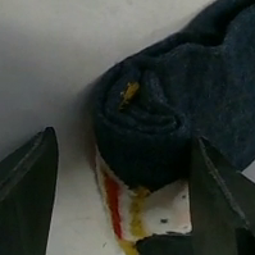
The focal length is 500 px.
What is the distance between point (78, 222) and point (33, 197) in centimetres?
6.7

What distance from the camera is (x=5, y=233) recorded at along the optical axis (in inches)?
3.81

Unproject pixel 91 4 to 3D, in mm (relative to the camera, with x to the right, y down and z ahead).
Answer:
(-10, -35, 142)

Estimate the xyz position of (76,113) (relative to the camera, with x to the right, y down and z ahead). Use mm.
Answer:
(-16, -5, 158)

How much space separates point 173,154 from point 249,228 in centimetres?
7.6

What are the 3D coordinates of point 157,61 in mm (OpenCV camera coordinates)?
(10, -22, 161)

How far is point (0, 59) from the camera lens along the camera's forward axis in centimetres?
13.0

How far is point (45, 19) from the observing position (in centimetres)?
13.4

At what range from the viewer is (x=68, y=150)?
6.39 inches

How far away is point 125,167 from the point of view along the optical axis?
0.15 meters

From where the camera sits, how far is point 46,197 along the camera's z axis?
5.29 inches

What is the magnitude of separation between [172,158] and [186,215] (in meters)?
0.03

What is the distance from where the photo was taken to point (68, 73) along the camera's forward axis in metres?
0.15

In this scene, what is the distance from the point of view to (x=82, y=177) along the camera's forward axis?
0.17m

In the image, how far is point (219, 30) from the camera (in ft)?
0.60
